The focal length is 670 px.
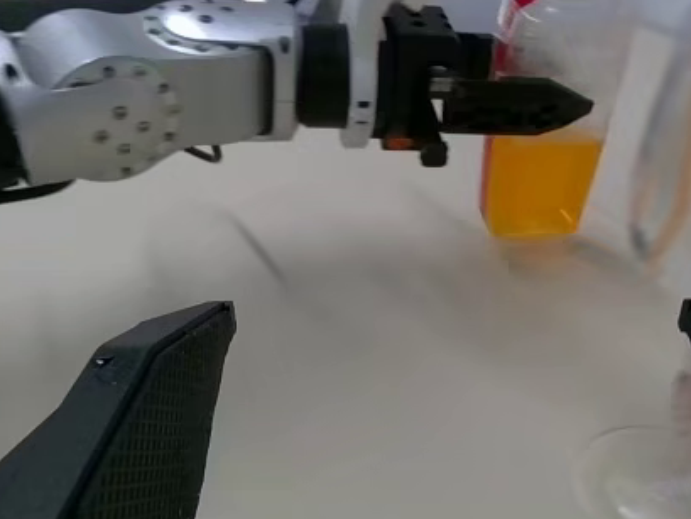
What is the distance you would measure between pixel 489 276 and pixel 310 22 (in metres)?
0.16

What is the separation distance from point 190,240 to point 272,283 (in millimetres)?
70

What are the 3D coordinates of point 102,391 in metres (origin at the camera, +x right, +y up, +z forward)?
(-0.025, -0.014, 0.072)

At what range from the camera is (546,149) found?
1.142ft

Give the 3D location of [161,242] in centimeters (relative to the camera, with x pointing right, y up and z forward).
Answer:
(-10.7, 1.0, 40.0)

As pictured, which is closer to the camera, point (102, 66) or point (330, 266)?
point (102, 66)

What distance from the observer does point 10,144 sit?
26.5 centimetres

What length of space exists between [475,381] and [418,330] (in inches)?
1.64

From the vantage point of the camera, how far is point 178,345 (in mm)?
83

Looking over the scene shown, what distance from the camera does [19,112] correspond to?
0.25 metres

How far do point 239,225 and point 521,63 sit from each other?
7.57 inches

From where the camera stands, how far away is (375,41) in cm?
29.6

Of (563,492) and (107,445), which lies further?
(563,492)

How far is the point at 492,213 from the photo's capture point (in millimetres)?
382

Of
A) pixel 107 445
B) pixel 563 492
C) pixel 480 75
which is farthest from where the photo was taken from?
pixel 480 75

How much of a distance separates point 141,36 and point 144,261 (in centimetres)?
14.3

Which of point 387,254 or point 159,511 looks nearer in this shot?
point 159,511

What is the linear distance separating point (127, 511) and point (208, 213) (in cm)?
36.9

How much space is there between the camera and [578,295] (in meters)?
0.34

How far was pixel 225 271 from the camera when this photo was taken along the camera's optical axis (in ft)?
1.22

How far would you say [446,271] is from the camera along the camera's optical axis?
36.2 cm

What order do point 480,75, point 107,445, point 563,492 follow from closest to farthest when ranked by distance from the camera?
point 107,445 < point 563,492 < point 480,75

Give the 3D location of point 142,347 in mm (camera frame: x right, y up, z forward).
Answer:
(-23, -10, 79)
